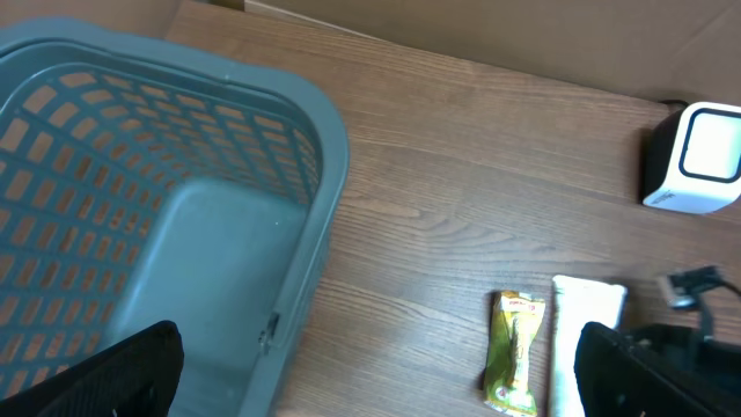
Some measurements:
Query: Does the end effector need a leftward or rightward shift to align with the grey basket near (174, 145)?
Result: Left, I think.
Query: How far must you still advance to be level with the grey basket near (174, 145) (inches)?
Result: 13.4 inches more.
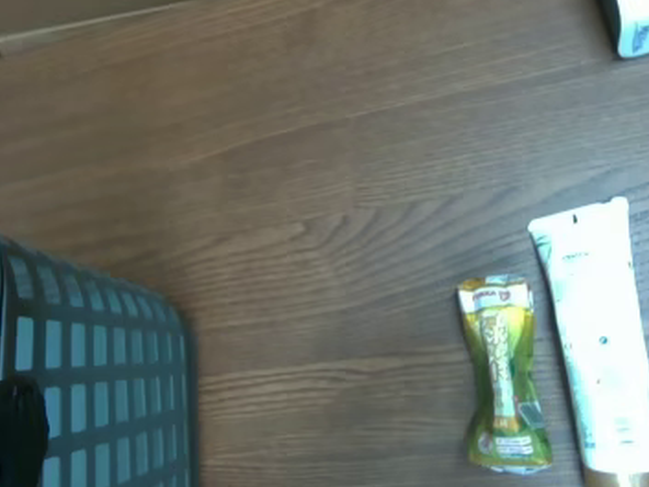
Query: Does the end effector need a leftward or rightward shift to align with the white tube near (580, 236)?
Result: Right, I think.
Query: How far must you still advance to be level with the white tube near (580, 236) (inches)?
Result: 12.5 inches more.
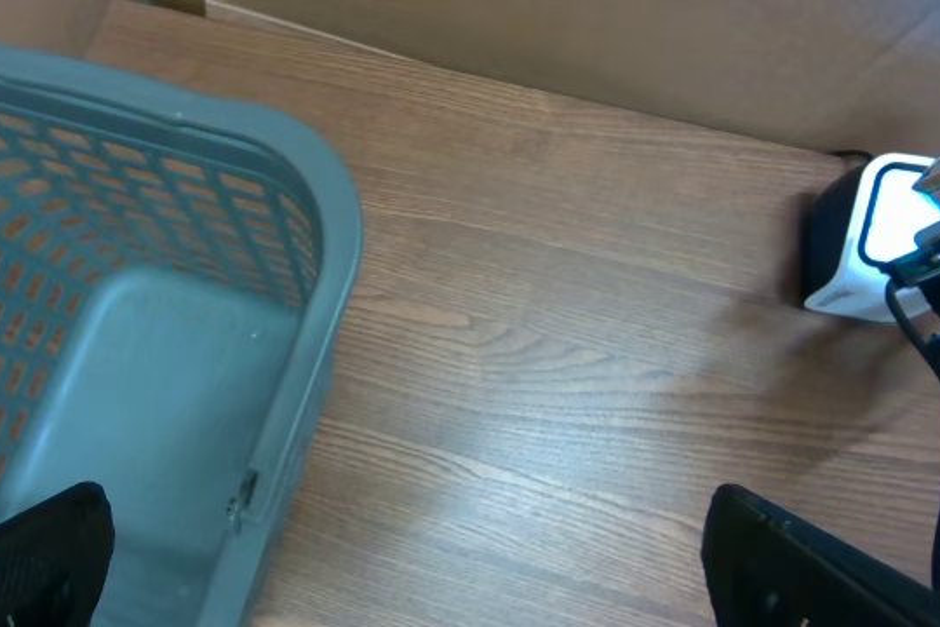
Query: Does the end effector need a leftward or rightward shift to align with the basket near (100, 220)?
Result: Left, I think.
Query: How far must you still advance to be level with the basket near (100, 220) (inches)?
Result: 13.3 inches more.
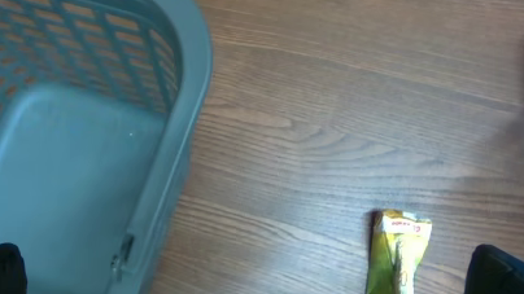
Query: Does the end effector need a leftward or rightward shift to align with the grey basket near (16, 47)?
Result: Left, I think.
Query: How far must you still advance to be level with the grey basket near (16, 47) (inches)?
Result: 13.4 inches more.
